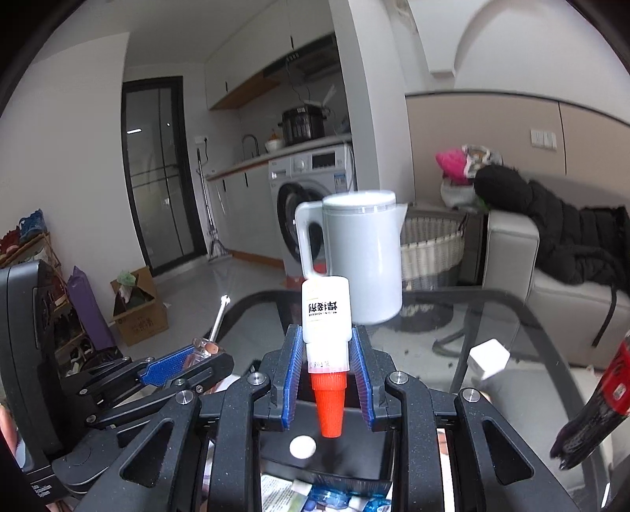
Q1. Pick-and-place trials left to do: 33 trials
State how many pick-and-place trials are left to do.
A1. 33 trials

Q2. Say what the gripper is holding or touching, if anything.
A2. The gripper is holding a small white bottle with an orange-red cap pointing down.

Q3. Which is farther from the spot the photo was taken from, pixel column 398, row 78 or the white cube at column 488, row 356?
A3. Pixel column 398, row 78.

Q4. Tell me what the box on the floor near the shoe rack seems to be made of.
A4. It seems to be made of cardboard.

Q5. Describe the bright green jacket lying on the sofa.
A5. The jacket is black, not green.

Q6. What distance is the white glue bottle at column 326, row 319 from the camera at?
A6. 0.121 m.

